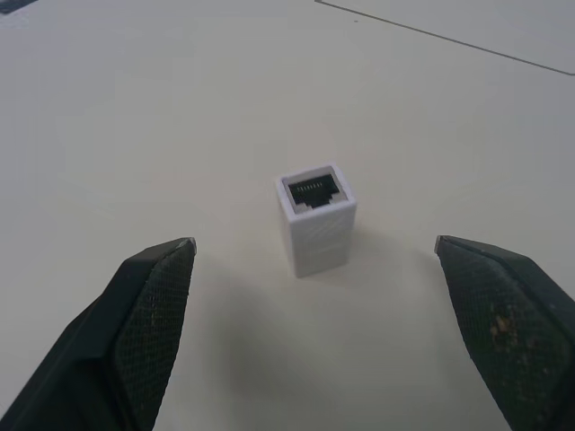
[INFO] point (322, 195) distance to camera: 4.1 inches
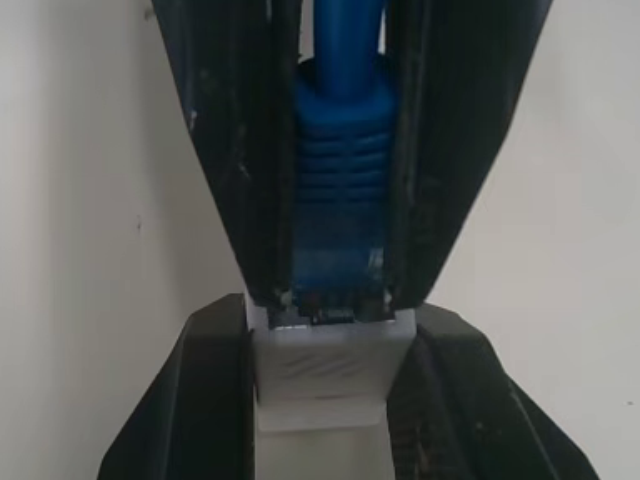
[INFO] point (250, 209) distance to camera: 2.5 inches
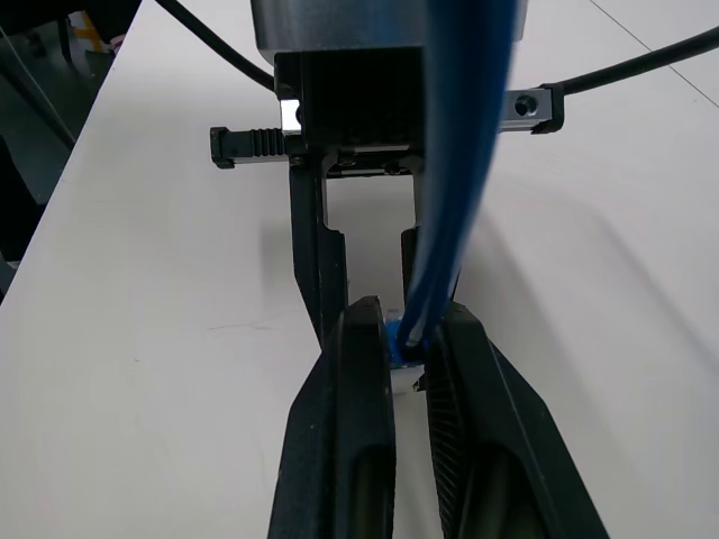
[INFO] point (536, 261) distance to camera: 7.6 inches
